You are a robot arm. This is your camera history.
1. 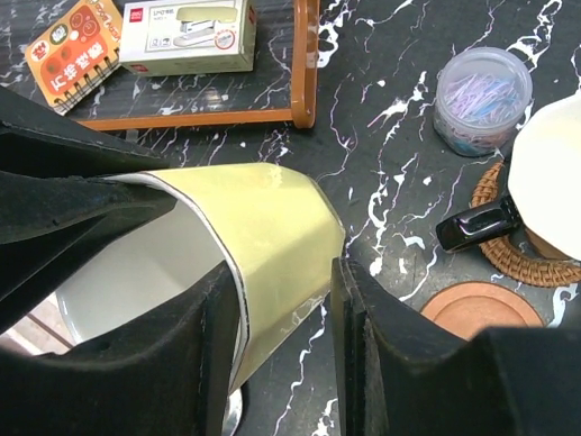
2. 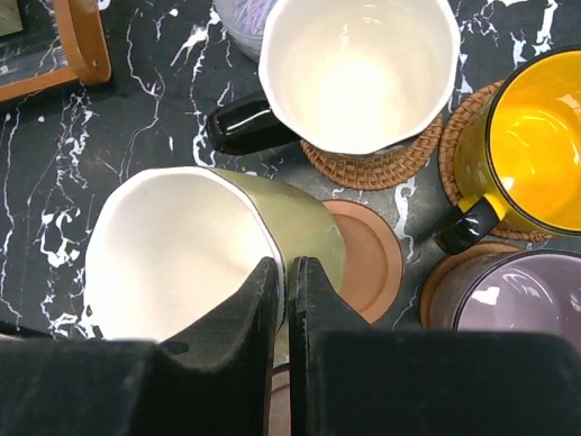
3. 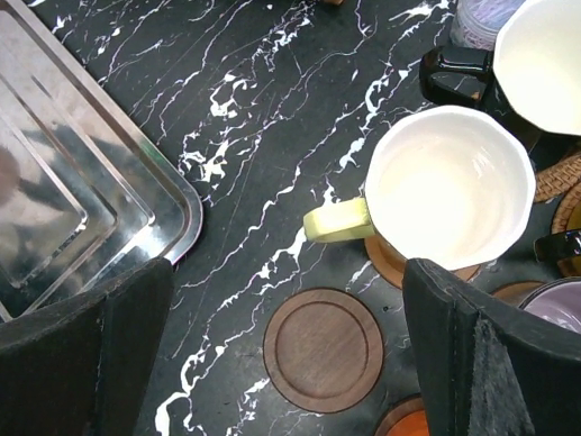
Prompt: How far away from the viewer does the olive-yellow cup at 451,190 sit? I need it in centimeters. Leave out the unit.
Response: 22.2

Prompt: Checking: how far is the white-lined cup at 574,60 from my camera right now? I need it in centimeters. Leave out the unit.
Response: 22.0

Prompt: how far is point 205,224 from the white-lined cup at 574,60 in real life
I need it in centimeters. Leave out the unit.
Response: 27.5

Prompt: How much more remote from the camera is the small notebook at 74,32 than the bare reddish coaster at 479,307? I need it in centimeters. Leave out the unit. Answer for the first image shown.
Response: 12.1

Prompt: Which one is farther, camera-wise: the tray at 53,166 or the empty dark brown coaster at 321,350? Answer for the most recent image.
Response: tray

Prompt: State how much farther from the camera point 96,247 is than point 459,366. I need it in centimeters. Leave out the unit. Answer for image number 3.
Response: 28.3

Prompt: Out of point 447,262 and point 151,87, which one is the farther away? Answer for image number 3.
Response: point 151,87

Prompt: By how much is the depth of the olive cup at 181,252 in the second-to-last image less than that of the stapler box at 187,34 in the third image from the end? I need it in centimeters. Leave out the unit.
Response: 18.5

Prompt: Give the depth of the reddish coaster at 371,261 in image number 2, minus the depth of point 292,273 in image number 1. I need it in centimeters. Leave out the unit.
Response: 13.9

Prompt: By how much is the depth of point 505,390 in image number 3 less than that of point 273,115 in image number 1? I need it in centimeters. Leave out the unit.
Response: 26.9

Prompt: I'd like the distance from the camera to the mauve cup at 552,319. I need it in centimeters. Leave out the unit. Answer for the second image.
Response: 27.3

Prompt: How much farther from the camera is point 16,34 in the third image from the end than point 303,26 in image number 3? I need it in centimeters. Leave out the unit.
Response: 9.1

